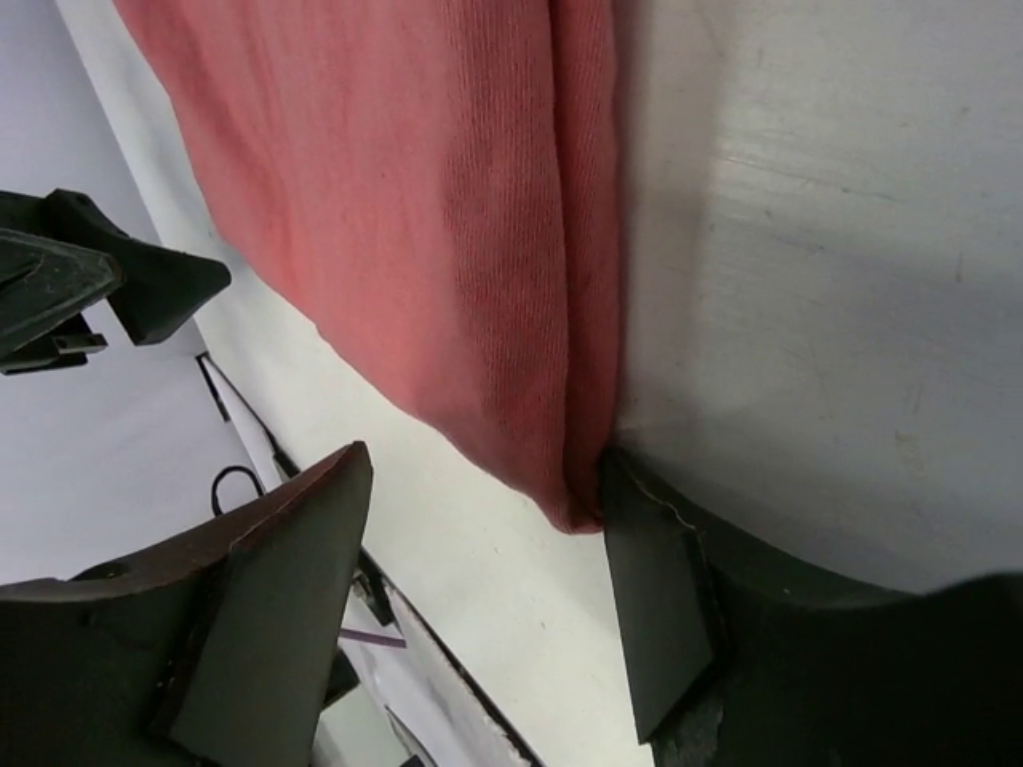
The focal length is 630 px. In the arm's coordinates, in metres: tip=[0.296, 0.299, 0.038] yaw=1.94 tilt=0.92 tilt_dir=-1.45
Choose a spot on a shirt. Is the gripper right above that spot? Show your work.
Shirt: at (432, 208)
Spot straight below the gripper: (485, 462)
Error right in the picture ≈ -0.009 m
Error up in the picture ≈ 0.060 m
Picture right, in the arm's axes = (cos(yaw), sin(yaw)) = (cos(1.94), sin(1.94)) = (-0.361, 0.933)
Picture up, in the arm's axes = (-sin(yaw), cos(yaw)) = (-0.933, -0.361)
Move = error right × picture right + error up × picture up = -0.009 × (-0.361, 0.933) + 0.060 × (-0.933, -0.361) = (-0.053, -0.030) m
Target = tip + move = (0.296, 0.299) + (-0.053, -0.030) = (0.243, 0.269) m
Length of the move = √((-0.053)² + (-0.030)²) = 0.061 m
Lined up (within 0.02 m)? 0.061 ≥ 0.02, so no
